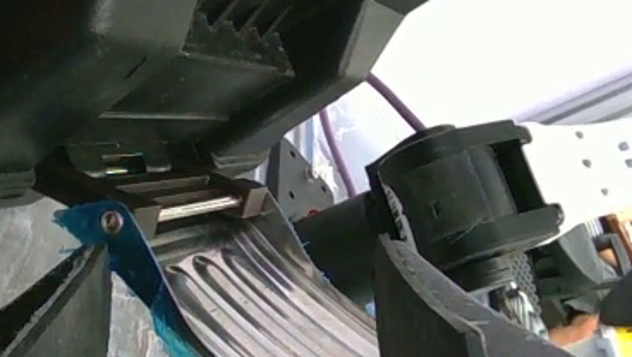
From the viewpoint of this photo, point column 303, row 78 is 0.21 m away.
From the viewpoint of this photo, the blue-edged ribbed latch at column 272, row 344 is 0.15 m away.
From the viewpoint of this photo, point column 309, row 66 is 0.21 m away.
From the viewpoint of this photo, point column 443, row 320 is 0.10 m away.
